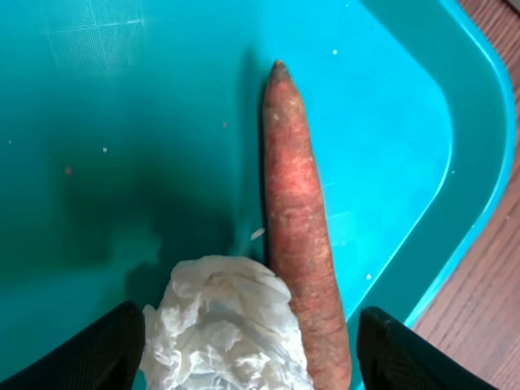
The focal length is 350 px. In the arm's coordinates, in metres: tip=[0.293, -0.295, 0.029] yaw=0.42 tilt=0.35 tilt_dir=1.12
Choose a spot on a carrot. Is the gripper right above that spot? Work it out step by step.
Carrot: at (296, 217)
Going straight down, the gripper lands at: (248, 320)
Gap right in the image ≈ 0.020 m
Gap up in the image ≈ 0.022 m
Image right, in the arm's axes = (cos(yaw), sin(yaw)) = (cos(0.42), sin(0.42)) = (0.913, 0.408)
Image up, in the arm's axes = (-sin(yaw), cos(yaw)) = (-0.408, 0.913)
Move = gap right × image right + gap up × image up = 0.020 × (0.913, 0.408) + 0.022 × (-0.408, 0.913) = (0.009, 0.028) m
New position = tip + move = (0.293, -0.295) + (0.009, 0.028) = (0.302, -0.267) m
Distance to move = √(0.009² + 0.028²) = 0.029 m
Lined up (within 0.02 m)? 0.029 ≥ 0.02, so no
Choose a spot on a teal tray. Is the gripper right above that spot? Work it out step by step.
Teal tray: at (89, 96)
Going straight down, the gripper lands at: (248, 320)
Gap right in the image ≈ -0.041 m
Gap up in the image ≈ 0.059 m
Image right, in the arm's axes = (cos(yaw), sin(yaw)) = (cos(0.42), sin(0.42)) = (0.913, 0.408)
Image up, in the arm's axes = (-sin(yaw), cos(yaw)) = (-0.408, 0.913)
Move = gap right × image right + gap up × image up = -0.041 × (0.913, 0.408) + 0.059 × (-0.408, 0.913) = (-0.062, 0.037) m
New position = tip + move = (0.293, -0.295) + (-0.062, 0.037) = (0.231, -0.258) m
Distance to move = √((-0.062)² + 0.037²) = 0.072 m
Lined up (within 0.02 m)? 0.072 ≥ 0.02, so no
